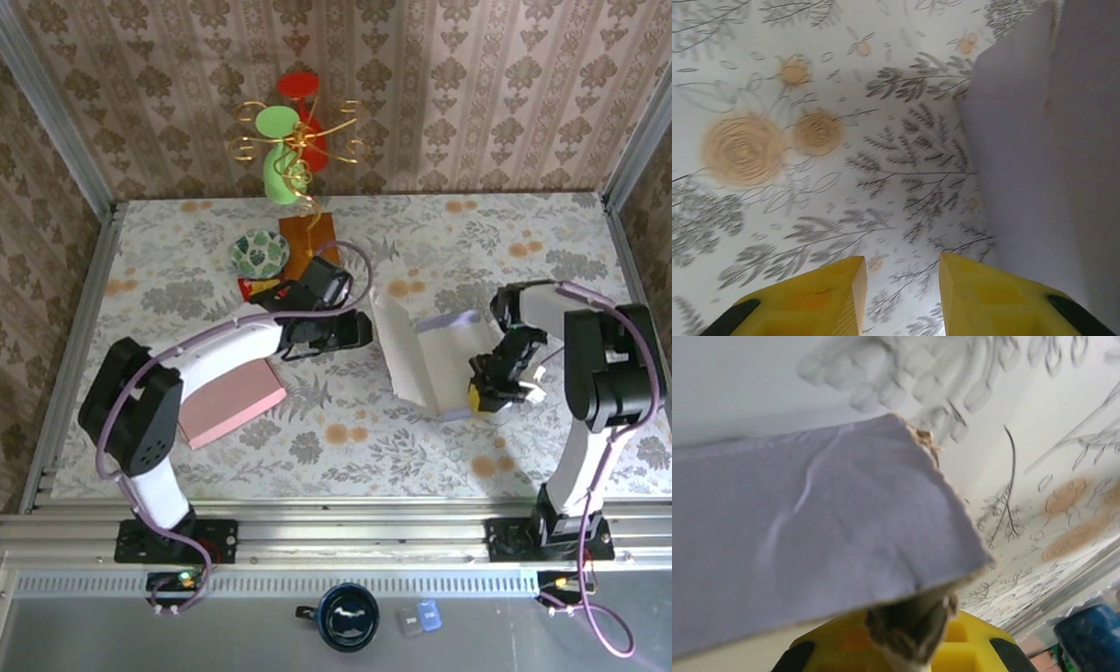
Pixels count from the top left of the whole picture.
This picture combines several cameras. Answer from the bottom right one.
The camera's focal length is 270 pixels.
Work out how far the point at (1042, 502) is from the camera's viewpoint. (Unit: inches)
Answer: 3.8 in
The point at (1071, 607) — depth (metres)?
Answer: 0.333 m
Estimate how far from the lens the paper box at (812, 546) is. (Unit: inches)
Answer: 1.7 in
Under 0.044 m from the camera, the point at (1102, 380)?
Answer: no
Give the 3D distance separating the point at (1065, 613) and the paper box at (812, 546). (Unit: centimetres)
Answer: 40.3 cm
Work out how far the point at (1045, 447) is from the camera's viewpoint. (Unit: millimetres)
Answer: 73 mm
